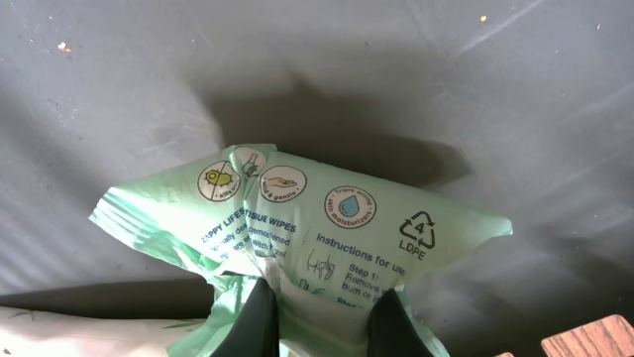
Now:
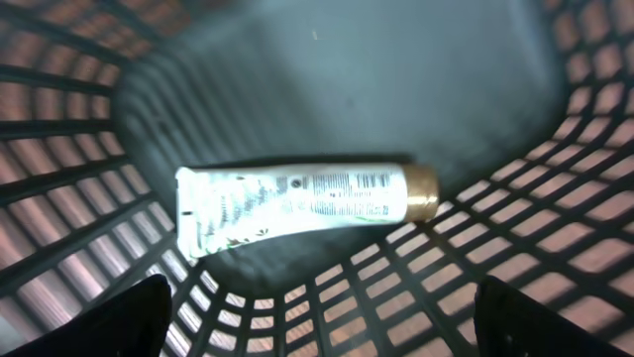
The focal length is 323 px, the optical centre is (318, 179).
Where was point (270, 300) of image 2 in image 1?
out of view
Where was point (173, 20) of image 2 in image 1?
out of view
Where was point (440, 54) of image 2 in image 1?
[403, 35]
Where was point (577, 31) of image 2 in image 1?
out of view
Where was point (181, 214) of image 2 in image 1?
out of view
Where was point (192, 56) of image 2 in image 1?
out of view
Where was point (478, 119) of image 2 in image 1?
[521, 196]
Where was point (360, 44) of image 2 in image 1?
[180, 45]
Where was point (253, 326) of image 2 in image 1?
out of view
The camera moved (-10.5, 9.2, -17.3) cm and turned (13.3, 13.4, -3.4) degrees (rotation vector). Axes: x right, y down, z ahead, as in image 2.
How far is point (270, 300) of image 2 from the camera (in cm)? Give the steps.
Same point in image 1: out of view, so can't triangulate
Depth: about 28.7 cm
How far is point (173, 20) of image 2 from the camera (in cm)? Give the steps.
Same point in image 1: out of view, so can't triangulate
Depth: about 23.3 cm
